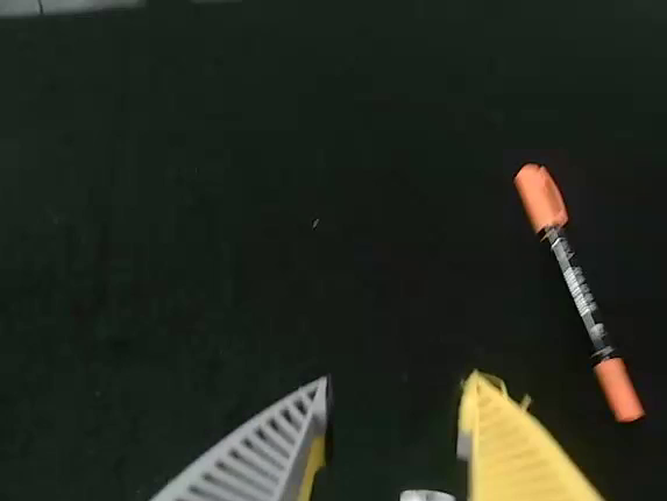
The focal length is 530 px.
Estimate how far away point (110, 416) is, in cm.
23.3
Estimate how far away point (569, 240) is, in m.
0.284
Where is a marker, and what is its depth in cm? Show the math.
Location: (541, 200)
Opposite edges: (528, 164), (630, 420)
Span in the image = sqrt((630 - 528)^2 + (420 - 164)^2) = 276 px
Real span ≈ 14.6 cm
Depth = focal length * real span / span in the image = 530 * 14.6 / 276 = 28.0 cm
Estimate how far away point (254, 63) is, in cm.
35.7
